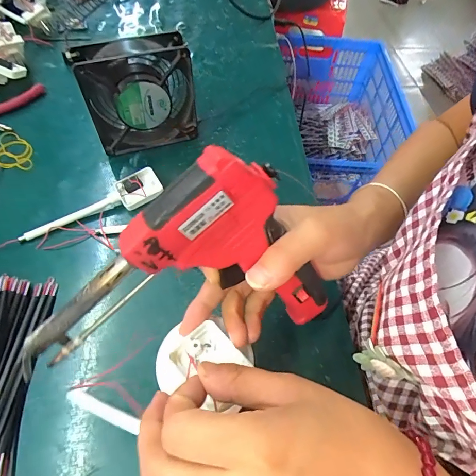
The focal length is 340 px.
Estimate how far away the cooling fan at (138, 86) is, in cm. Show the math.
Endpoints: (82, 95), (193, 76)
Real size: about 13.4 cm
Size in pixels = sqrt((193 - 82)^2 + (95 - 76)^2) = 113 px
Depth = focal length * real size / size in pixels = 340 * 13.4 / 113 = 40.3 cm
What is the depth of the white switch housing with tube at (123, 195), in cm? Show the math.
Endpoints: (21, 242), (156, 175)
Real size: about 16.6 cm
Size in pixels = sqrt((156 - 21)^2 + (242 - 175)^2) = 151 px
Depth = focal length * real size / size in pixels = 340 * 16.6 / 151 = 37.4 cm
